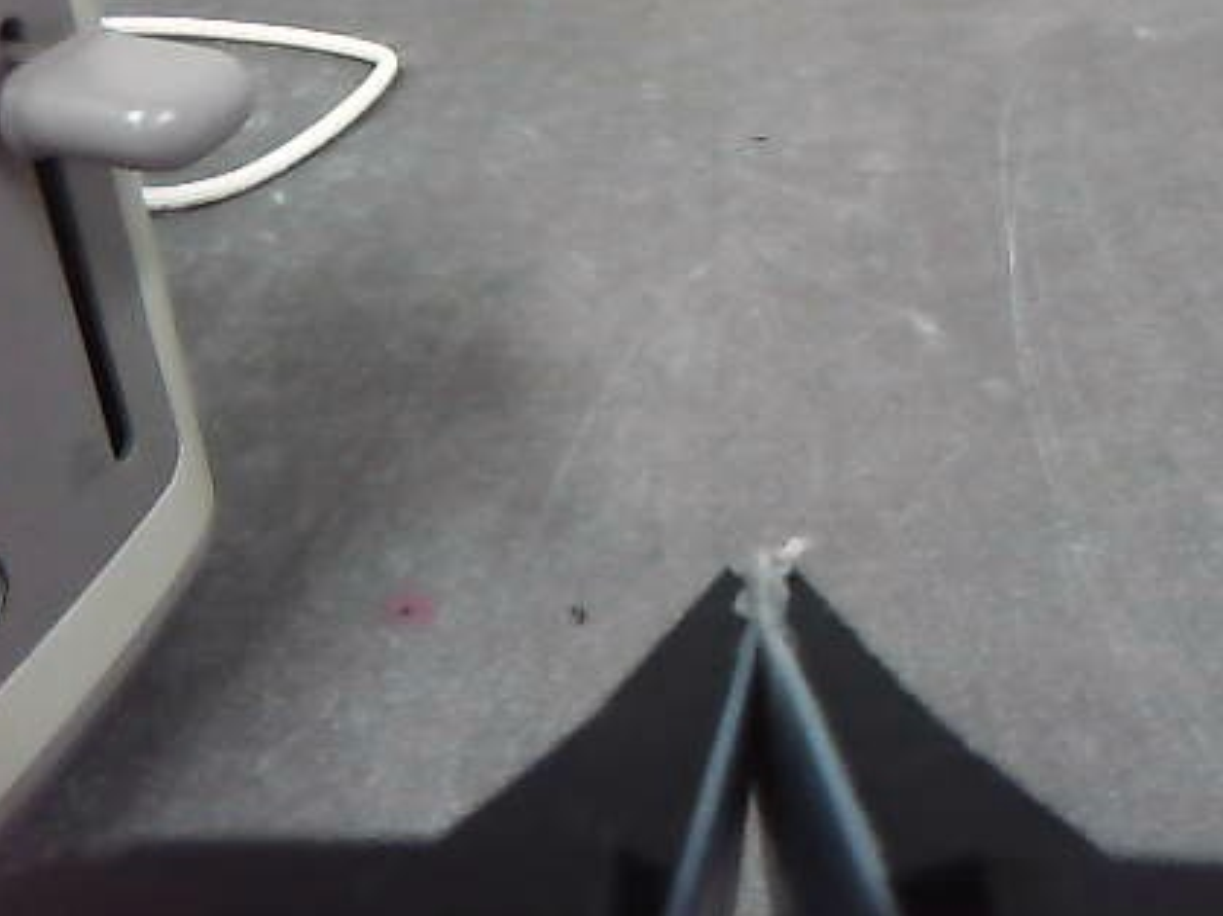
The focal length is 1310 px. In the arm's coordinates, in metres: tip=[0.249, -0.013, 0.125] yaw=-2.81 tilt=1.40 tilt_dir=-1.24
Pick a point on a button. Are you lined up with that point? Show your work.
Button: at (118, 100)
Spot straight below the gripper: below the image
Error right in the image ~ -0.097 m
Error up in the image ~ 0.079 m
Image right, in the arm's axes = (cos(yaw), sin(yaw)) = (cos(-2.81), sin(-2.81)) = (-0.946, -0.326)
Image up, in the arm's axes = (-sin(yaw), cos(yaw)) = (0.326, -0.946)
Move = error right * image right + error up * image up = -0.097 * (-0.946, -0.326) + 0.079 * (0.326, -0.946) = (0.118, -0.043) m
Goal = tip + move = (0.249, -0.013) + (0.118, -0.043) = (0.367, -0.056) m
Length of the move = sqrt(0.118**2 + (-0.043)**2) = 0.126 m
Lined up (within 0.02 m)? 0.126 >= 0.02, so no
